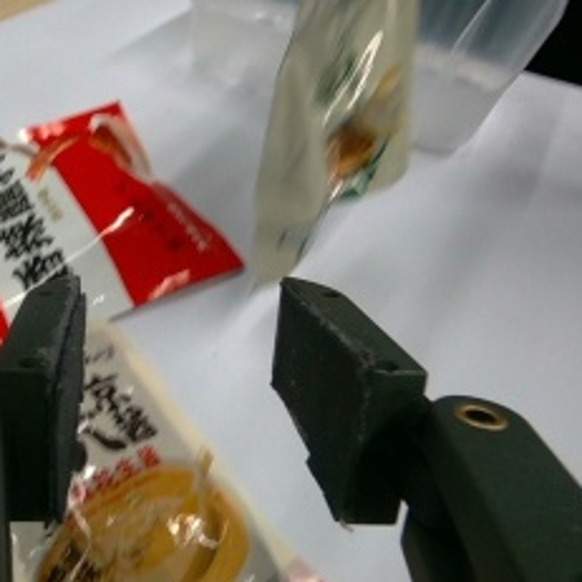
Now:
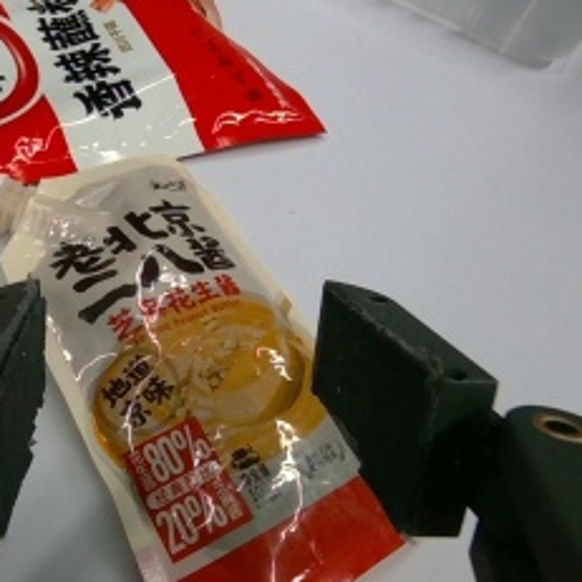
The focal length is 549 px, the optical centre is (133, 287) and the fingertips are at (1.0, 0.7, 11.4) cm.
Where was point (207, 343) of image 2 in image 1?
[130, 522]
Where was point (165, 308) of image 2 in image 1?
[92, 492]
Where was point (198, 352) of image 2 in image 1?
[122, 531]
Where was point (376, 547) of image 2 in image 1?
out of view
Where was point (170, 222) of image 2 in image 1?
[98, 399]
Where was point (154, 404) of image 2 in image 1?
out of view
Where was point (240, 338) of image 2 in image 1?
[160, 511]
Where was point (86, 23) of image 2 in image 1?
[22, 194]
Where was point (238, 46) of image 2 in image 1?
[160, 190]
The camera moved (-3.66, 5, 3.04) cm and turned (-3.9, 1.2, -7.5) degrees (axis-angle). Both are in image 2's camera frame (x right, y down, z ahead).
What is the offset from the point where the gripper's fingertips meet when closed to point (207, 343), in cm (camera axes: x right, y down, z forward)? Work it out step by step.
Same point in image 1: (130, 522)
Lens distortion: small
Without the rotation = (130, 522) rotated by (3.9, -1.2, 7.5) degrees = (91, 476)
Disparity in y = 476 - 343 = 133 px
Pixels from centre = 476 - 287 = 189 px
Depth = (focal length * move down - pixels from centre * move ahead) / disparity = (549 * 5 - 189 * 3.04) / 133 = (2745 - 574.56) / 133 = 2170.44 / 133 = 16.3 cm
Right of the camera = (x - centre x) * depth / focal length = (207 - 133) * 16.3 / 549 = 2.2 cm
Down from the camera = (y - centre y) * depth / focal length = (343 - 287) * 16.3 / 549 = 1.7 cm
Offset = (right, down, depth) - fingertips = (2.2, 1.7, 16.3) - (1.0, 0.7, 11.4) = (1.2, 1.0, 4.9) cm
Would closing now pinch that exact spot? no
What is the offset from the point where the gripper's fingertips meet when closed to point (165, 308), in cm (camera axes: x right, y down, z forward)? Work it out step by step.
Same point in image 1: (92, 492)
Lens distortion: small
Without the rotation = (92, 492) rotated by (3.9, -1.2, 7.5) degrees = (58, 443)
Disparity in y = 443 - 308 = 135 px
Pixels from centre = 443 - 287 = 156 px
Depth = (focal length * move down - pixels from centre * move ahead) / disparity = (549 * 5 - 156 * 3.04) / 135 = (2745 - 474.24) / 135 = 2270.76 / 135 = 16.8 cm
Right of the camera = (x - centre x) * depth / focal length = (165 - 133) * 16.8 / 549 = 1.0 cm
Down from the camera = (y - centre y) * depth / focal length = (308 - 287) * 16.8 / 549 = 0.6 cm
Offset = (right, down, depth) - fingertips = (1.0, 0.6, 16.8) - (1.0, 0.7, 11.4) = (0.0, -0.1, 5.4) cm
Would closing now pinch that exact spot? no
